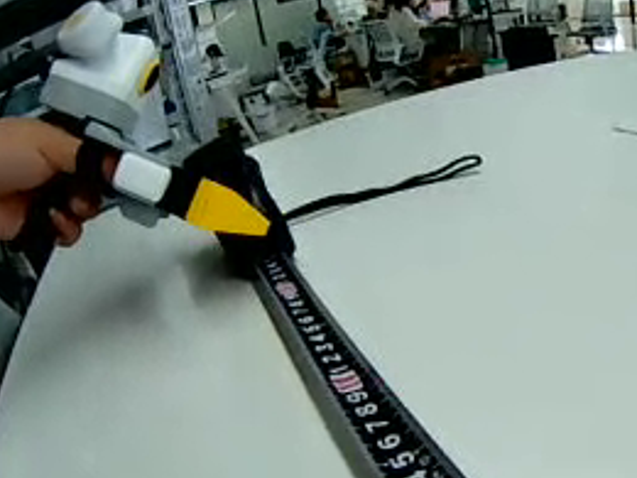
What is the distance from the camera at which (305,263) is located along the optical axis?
34.4 cm

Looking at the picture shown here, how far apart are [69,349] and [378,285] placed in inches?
9.07

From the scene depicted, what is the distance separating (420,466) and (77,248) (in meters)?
0.550

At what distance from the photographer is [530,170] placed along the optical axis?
39.2 cm

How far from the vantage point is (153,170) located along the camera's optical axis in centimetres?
30.7

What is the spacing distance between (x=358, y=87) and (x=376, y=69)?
0.937ft

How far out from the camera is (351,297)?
0.936ft

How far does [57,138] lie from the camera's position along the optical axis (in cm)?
30.5

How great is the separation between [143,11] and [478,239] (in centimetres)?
230.9

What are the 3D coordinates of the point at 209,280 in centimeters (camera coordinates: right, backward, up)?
(-7.9, -36.7, -2.8)

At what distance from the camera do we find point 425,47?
15.298 ft

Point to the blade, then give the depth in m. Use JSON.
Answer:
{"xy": [371, 413], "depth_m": 0.181}

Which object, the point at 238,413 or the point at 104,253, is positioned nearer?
the point at 238,413

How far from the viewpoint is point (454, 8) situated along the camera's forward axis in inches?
195.01

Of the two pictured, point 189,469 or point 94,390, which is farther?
point 94,390

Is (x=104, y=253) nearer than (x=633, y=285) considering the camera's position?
No

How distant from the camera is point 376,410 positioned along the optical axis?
0.182 metres

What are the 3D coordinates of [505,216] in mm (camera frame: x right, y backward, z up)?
(122, -324, 16)
